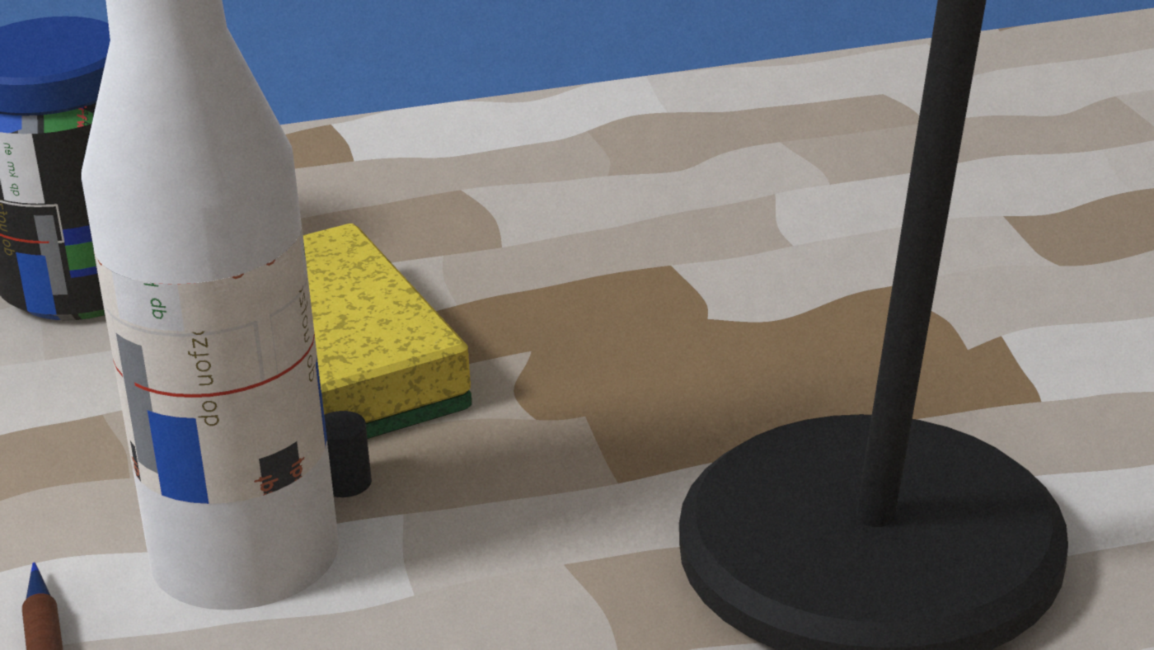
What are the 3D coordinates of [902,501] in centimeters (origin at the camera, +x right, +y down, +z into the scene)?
(10.1, 5.5, 64.1)

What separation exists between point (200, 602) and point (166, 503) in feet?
0.118

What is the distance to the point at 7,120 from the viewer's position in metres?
0.750

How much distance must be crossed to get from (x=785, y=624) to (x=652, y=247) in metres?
0.259

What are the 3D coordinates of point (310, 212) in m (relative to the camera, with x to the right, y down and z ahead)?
(-0.111, -0.047, 0.864)

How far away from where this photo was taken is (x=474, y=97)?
101.28 inches

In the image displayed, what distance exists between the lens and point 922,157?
54.0 cm

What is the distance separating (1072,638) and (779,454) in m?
0.111

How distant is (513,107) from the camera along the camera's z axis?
0.948 meters

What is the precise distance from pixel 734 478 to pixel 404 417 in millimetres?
127

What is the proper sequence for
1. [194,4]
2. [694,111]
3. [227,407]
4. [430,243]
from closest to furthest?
[194,4]
[227,407]
[430,243]
[694,111]

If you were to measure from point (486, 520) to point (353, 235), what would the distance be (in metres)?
0.163

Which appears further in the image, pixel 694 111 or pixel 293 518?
pixel 694 111

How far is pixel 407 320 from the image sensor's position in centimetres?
73.2

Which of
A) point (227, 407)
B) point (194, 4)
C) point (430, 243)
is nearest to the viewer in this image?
point (194, 4)

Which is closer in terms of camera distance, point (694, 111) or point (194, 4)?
point (194, 4)

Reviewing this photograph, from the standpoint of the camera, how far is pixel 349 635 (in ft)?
2.044

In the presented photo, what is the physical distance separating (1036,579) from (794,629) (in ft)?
0.245

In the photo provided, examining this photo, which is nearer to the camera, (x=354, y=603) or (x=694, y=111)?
(x=354, y=603)

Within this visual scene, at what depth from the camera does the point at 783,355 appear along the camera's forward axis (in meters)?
0.752

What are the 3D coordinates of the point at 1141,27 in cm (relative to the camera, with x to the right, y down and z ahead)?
(27.3, -14.4, 100.1)

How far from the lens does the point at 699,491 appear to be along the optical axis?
65.0cm

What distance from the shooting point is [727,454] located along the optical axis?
667mm
